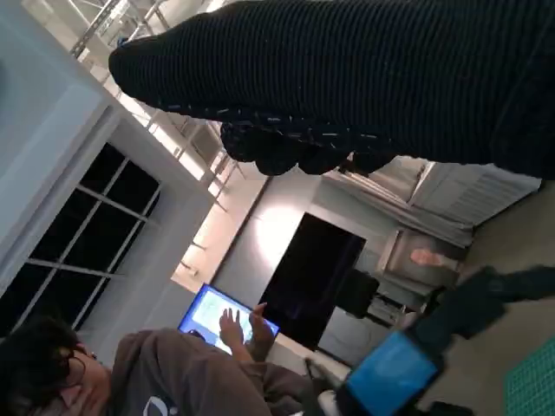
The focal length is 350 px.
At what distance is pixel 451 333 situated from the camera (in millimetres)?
219

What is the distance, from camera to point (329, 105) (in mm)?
75

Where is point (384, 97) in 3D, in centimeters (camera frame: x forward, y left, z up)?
(7.1, -2.2, 2.2)

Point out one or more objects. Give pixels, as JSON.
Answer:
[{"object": "person", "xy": [166, 381]}]

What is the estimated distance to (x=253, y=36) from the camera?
0.254 ft

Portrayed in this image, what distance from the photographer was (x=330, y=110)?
0.076m

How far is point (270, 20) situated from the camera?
0.250 feet

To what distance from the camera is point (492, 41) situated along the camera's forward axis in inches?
2.39

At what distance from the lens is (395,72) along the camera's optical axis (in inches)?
2.71

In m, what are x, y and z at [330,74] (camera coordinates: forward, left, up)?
(0.074, -0.011, 0.028)

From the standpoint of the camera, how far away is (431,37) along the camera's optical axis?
6.5 cm

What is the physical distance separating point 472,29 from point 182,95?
2.53 inches

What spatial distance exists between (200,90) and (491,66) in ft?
0.202

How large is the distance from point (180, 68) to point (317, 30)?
0.034 metres
